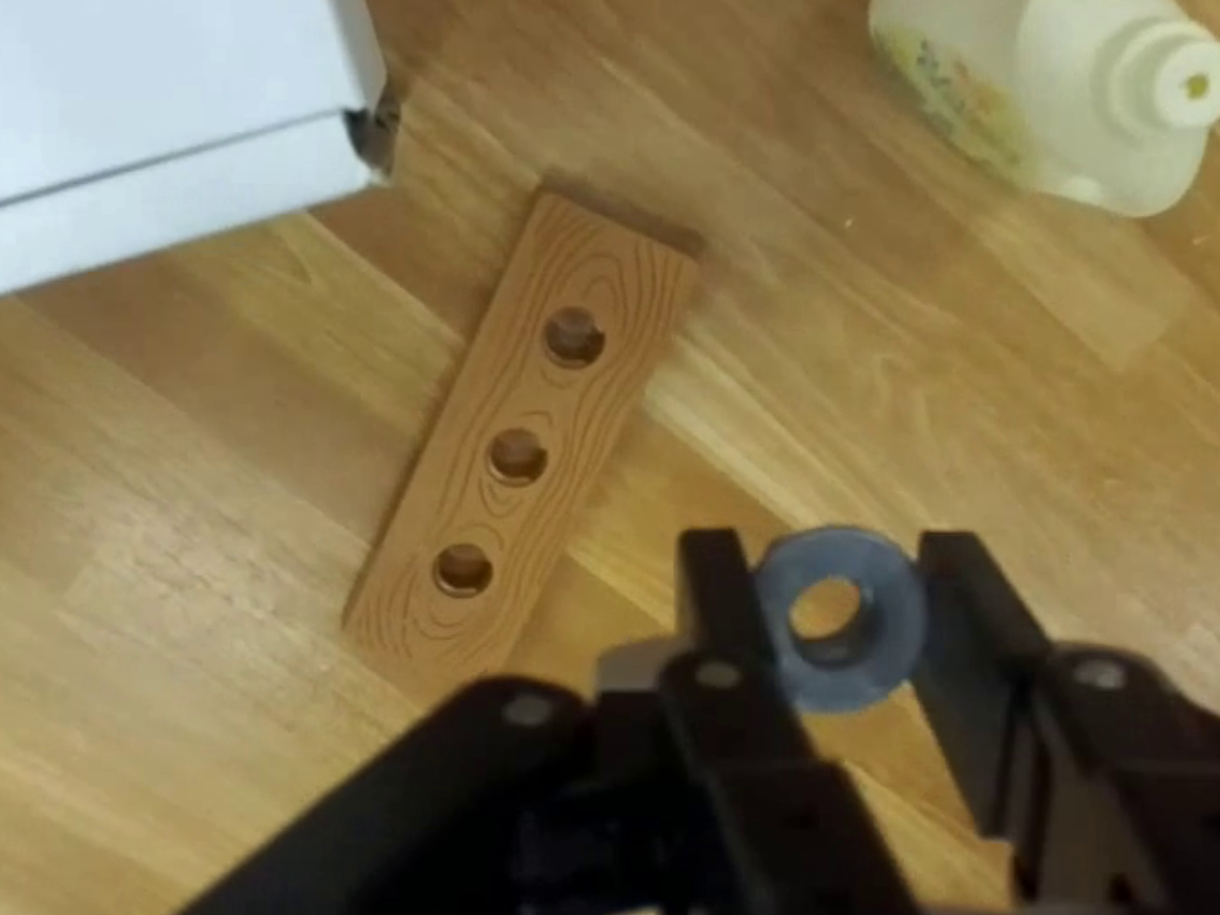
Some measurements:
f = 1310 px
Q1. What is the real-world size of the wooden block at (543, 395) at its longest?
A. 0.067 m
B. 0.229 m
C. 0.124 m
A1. C

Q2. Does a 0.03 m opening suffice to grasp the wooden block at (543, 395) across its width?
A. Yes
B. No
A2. B

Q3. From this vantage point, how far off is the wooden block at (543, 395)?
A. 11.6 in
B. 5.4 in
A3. A

